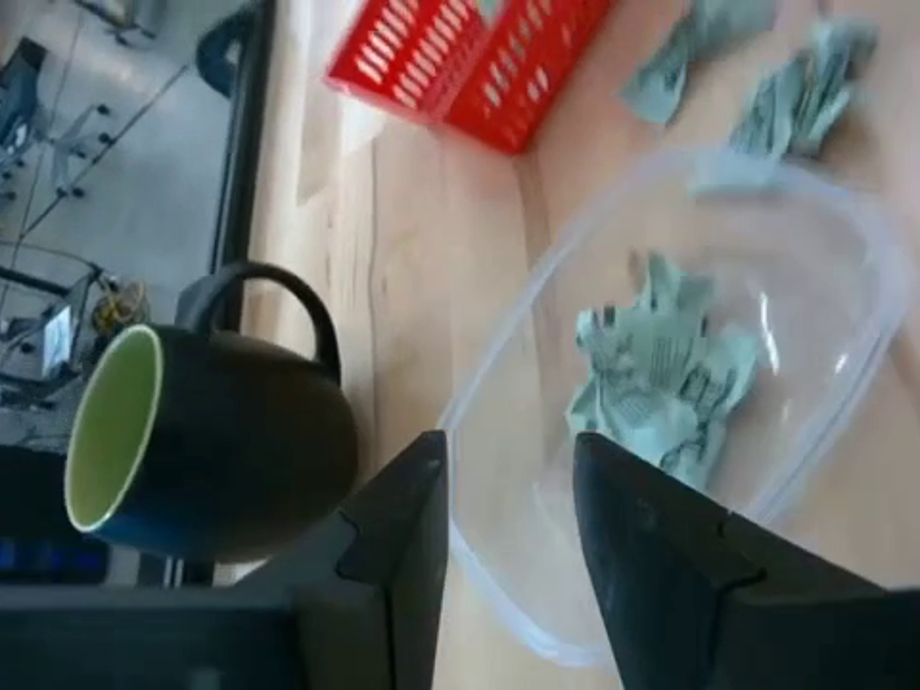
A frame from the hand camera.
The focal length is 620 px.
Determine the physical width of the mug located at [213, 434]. 4.7 in
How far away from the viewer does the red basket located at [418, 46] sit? 13.1 in
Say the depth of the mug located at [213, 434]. 9.3 in
